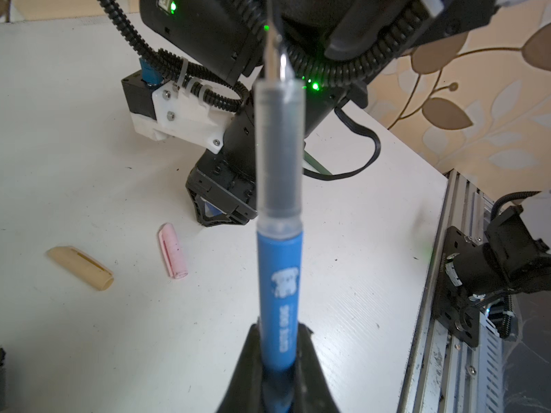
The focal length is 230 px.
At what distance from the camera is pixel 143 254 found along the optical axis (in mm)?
245

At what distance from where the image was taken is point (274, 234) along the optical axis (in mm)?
54

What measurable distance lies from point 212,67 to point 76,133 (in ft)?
0.836

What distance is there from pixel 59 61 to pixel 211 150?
328mm

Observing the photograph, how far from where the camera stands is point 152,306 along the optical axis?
0.739 ft

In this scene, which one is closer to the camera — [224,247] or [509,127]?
[224,247]

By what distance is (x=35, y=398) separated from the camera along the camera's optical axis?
17.3cm

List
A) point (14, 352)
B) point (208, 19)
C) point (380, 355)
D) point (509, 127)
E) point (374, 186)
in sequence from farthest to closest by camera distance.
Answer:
point (509, 127) → point (374, 186) → point (380, 355) → point (14, 352) → point (208, 19)

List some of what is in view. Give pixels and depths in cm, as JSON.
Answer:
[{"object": "blue pen", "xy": [280, 279], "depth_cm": 5.8}, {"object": "pale pink pen cap", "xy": [173, 255], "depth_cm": 24.5}, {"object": "tan pen cap", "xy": [81, 262], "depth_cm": 21.7}]

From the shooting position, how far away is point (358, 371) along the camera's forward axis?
10.15 inches

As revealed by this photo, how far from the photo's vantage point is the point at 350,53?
4.35 inches

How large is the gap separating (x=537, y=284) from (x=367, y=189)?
9.39 inches

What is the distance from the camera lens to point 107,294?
0.218 m

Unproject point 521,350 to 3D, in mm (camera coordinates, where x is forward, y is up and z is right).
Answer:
(346, -206, 376)

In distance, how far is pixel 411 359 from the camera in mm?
287

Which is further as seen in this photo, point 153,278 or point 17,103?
point 17,103

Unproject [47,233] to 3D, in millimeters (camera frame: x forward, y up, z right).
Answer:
(228, -24, -221)

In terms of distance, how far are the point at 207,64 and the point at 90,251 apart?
0.680 feet
